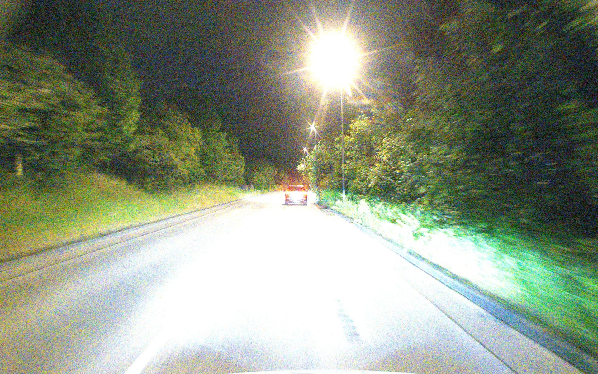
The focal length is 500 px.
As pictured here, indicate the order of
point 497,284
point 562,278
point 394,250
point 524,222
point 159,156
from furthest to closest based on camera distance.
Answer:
point 159,156 > point 394,250 > point 524,222 > point 497,284 > point 562,278

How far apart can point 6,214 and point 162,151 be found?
50.9 ft

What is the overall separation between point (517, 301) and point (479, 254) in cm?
148

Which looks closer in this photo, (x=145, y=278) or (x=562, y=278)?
(x=562, y=278)

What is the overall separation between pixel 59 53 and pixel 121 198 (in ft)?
16.4

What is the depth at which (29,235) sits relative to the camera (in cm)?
1018

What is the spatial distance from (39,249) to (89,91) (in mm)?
8122

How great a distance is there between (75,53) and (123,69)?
1924 millimetres

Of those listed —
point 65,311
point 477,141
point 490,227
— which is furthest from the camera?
point 477,141

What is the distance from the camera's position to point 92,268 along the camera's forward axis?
9128mm

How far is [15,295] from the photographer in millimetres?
6860

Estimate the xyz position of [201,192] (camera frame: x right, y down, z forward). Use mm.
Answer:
(-7169, 581, 35379)

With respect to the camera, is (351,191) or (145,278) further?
(351,191)

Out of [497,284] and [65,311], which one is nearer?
[65,311]

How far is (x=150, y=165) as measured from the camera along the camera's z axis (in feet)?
78.2

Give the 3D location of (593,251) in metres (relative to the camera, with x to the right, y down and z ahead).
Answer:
(2.55, 0.57, 4.43)

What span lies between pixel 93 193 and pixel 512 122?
11949 millimetres

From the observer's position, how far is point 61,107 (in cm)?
1343

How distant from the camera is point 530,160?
7.59 metres

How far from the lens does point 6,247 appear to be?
30.5ft

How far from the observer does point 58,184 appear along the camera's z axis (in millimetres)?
14453

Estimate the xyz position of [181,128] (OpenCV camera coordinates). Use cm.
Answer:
(-716, -308, 2939)

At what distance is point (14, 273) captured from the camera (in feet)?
27.8
